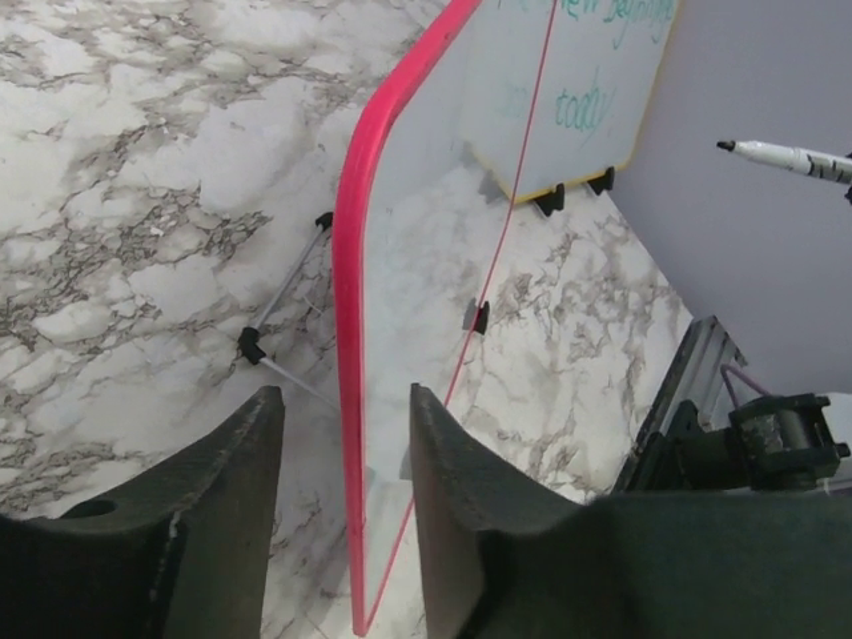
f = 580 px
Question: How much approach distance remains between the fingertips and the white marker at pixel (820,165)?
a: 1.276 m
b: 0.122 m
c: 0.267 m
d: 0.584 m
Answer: b

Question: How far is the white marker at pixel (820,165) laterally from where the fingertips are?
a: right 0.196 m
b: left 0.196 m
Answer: a

